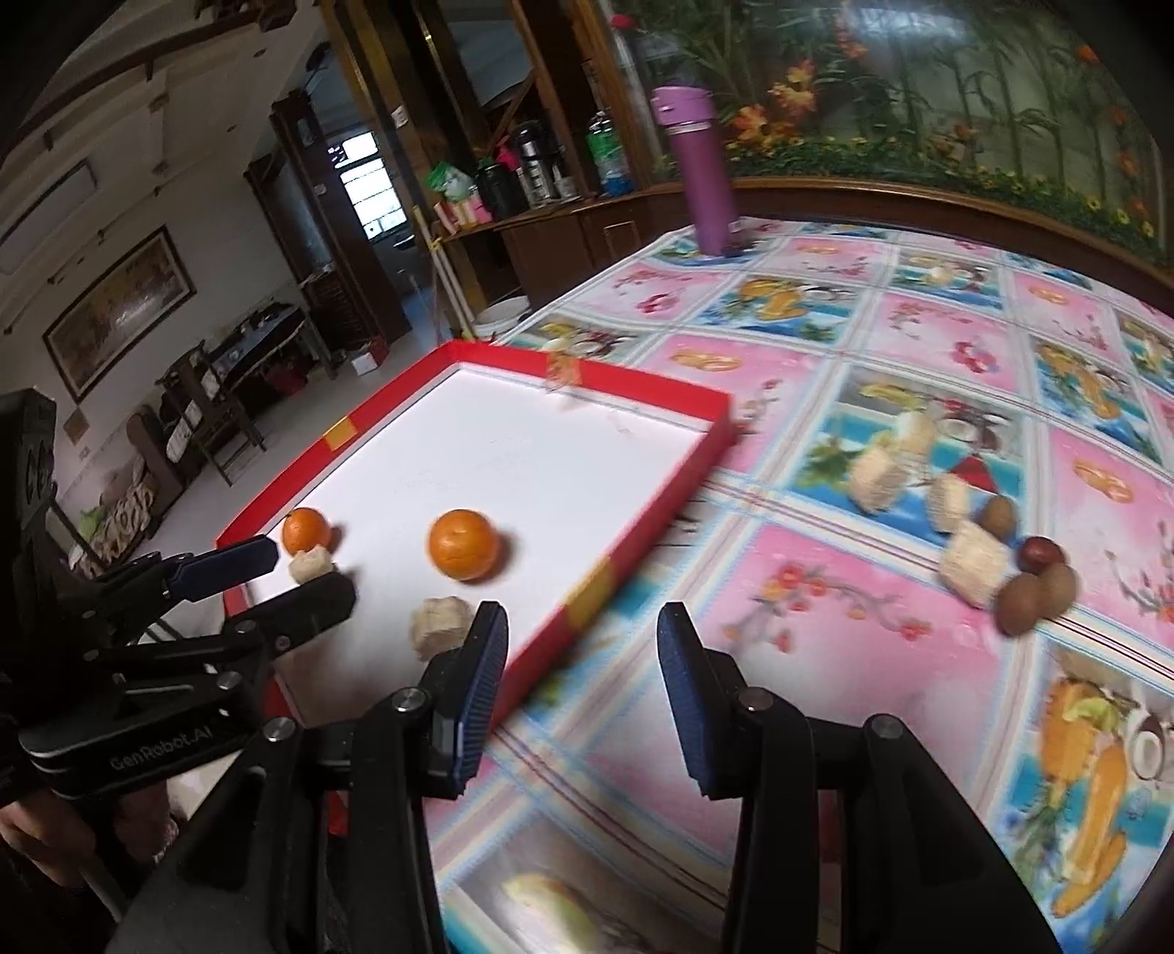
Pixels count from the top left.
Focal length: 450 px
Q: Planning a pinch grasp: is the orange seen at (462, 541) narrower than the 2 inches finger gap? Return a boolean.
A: true
